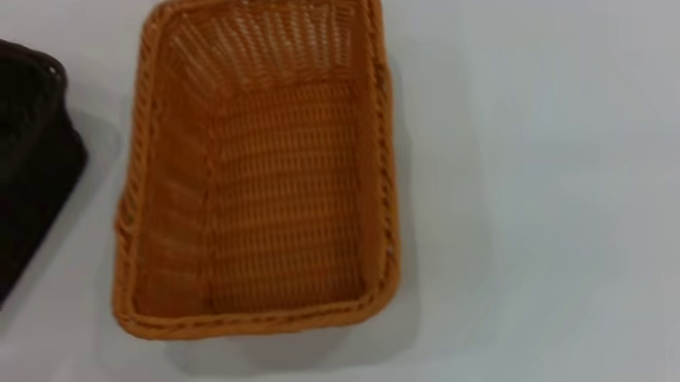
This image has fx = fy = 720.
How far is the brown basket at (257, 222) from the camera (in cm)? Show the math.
Real span ≈ 19.4 cm
Edges: (130, 162), (391, 150)
Span in pixels = sqrt((391 - 130)^2 + (162 - 150)^2) = 261 px
Depth = focal length * real span / span in pixels = 720 * 19.4 / 261 = 53.5 cm
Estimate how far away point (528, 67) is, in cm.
62.9
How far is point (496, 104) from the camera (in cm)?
61.7
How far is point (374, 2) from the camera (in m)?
0.58
